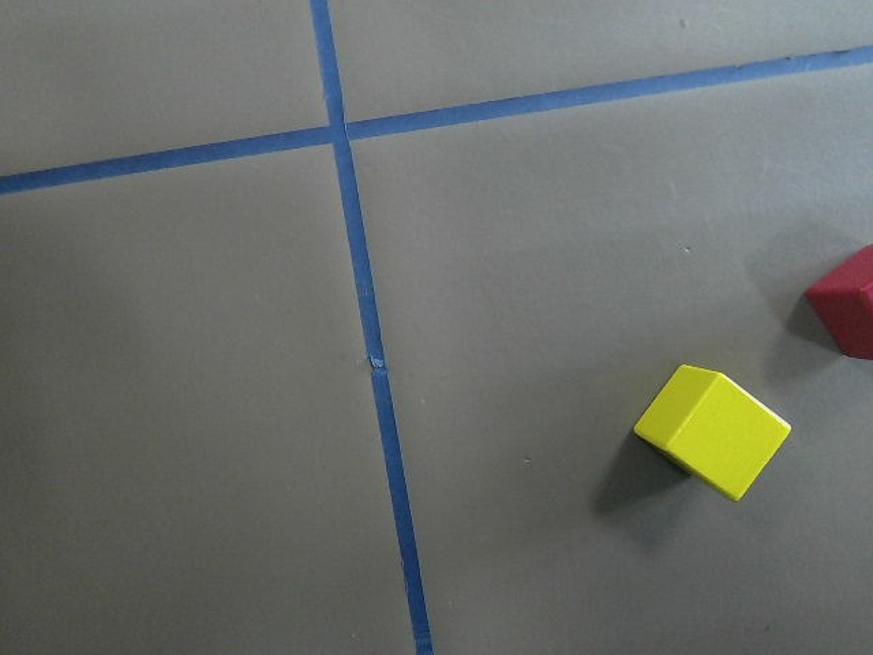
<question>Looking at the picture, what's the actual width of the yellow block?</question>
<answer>I'd say 66 millimetres.</answer>
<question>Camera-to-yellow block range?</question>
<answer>Around 326 millimetres.</answer>
